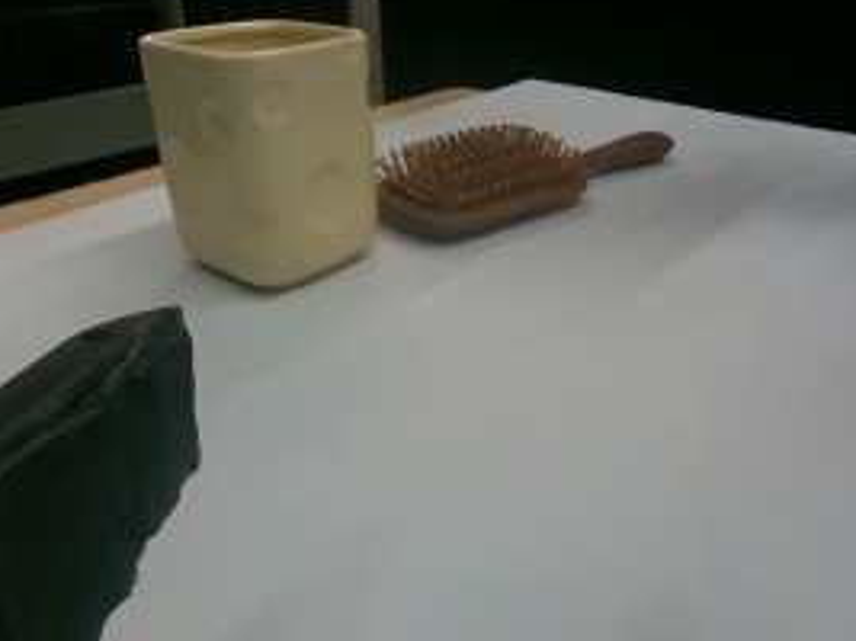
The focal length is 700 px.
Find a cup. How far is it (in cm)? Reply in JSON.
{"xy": [258, 84], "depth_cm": 28.0}
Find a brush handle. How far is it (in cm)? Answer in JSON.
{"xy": [639, 149], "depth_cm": 49.1}
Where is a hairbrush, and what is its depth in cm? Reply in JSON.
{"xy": [472, 177], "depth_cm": 39.2}
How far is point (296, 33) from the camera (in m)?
0.35
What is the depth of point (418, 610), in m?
0.18
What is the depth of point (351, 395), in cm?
26.3
